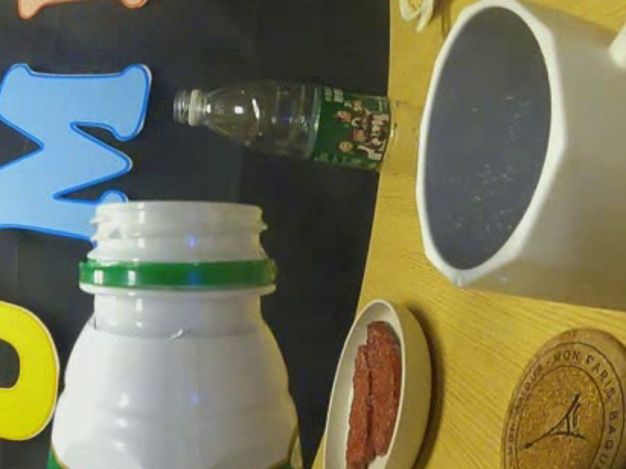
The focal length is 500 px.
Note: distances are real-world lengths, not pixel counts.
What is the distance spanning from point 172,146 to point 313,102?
1.562 feet

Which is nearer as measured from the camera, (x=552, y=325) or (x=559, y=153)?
(x=559, y=153)

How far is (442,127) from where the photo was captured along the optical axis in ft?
0.494

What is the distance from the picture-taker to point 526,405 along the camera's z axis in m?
0.198

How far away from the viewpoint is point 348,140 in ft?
1.146

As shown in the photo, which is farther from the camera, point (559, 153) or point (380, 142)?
point (380, 142)

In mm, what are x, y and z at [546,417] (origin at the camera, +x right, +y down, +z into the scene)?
(102, 81, 179)

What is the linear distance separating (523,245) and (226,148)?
73.0 cm

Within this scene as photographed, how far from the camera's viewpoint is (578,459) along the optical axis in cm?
14.7

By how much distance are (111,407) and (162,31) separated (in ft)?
2.813

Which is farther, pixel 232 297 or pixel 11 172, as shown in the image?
pixel 11 172

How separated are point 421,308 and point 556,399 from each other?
217mm

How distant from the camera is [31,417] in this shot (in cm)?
71.1

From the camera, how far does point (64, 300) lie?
740 mm

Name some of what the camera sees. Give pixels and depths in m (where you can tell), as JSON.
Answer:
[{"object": "round cork coaster", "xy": [573, 422], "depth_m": 0.159}, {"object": "white plastic juice bottle", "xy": [172, 442], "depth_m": 0.075}, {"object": "white cup", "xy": [608, 166]}, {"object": "green label", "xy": [354, 128], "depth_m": 0.347}]

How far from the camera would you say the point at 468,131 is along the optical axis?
0.142m

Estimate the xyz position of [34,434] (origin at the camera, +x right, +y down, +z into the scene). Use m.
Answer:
(-0.471, 0.404, 0.707)

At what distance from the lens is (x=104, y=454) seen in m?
0.074
